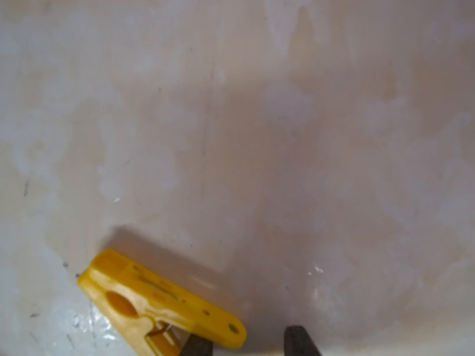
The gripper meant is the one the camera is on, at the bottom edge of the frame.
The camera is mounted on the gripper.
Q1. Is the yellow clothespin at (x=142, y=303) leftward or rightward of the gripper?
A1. left

